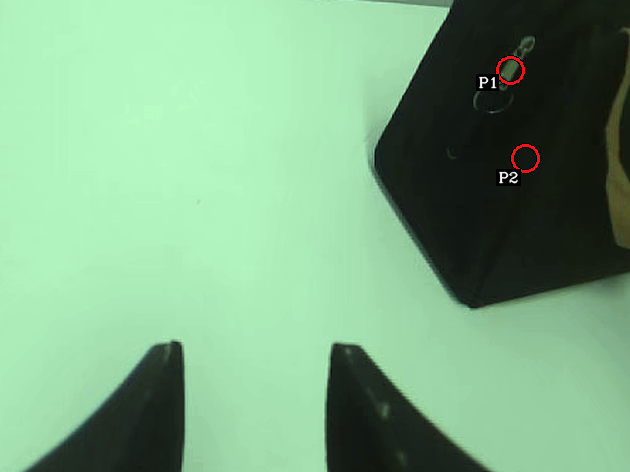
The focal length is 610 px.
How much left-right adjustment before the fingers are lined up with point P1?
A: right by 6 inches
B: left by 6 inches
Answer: A
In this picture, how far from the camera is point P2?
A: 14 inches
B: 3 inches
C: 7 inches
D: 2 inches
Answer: A
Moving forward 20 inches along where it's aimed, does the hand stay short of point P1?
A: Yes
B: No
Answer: B
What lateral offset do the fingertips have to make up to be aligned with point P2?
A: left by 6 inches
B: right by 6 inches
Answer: B
